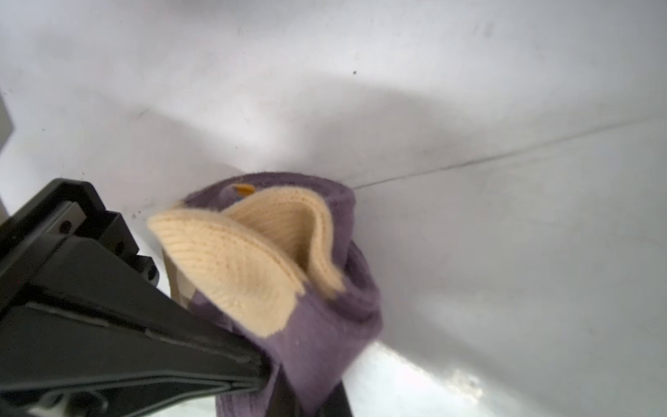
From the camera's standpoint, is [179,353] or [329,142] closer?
[179,353]

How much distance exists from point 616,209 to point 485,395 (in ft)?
0.226

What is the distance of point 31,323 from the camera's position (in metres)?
0.071

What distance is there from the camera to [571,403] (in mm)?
96

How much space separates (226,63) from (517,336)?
15.4 cm

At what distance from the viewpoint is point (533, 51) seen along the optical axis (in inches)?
3.43

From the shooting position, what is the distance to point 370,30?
101mm

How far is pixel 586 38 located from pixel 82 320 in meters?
0.164

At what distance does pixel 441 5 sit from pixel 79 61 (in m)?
0.222

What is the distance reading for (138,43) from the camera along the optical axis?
146 mm

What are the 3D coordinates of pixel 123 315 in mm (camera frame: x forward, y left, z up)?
(82, 67, -32)

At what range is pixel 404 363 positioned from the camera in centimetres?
11.4

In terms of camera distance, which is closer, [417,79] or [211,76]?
[417,79]

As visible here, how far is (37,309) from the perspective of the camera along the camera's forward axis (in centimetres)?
7.3

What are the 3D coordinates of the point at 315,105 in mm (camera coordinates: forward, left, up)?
(112, 8, 39)

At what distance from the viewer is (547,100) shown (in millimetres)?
87

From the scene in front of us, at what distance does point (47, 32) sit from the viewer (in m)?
0.181

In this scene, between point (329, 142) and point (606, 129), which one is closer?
point (606, 129)

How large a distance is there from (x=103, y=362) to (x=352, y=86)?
0.117 meters

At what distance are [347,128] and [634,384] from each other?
0.113 meters

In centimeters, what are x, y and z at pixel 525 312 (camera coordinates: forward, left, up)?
(9.7, -6.1, -3.1)
